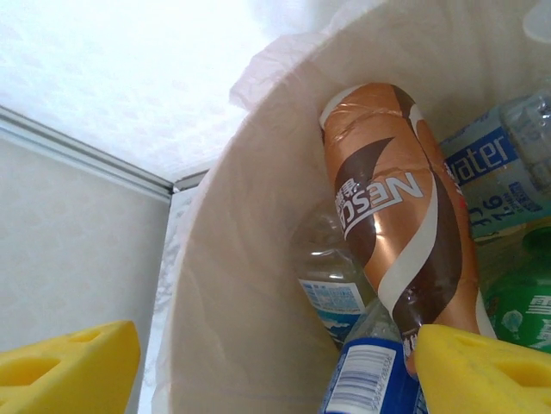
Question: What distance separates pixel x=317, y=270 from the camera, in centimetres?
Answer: 20.5 centimetres

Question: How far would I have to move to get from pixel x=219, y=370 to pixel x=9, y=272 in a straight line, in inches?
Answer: 21.6 inches

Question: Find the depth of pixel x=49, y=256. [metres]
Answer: 0.597 metres

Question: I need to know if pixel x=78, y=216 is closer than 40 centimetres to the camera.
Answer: no

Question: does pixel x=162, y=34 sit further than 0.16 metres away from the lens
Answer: yes

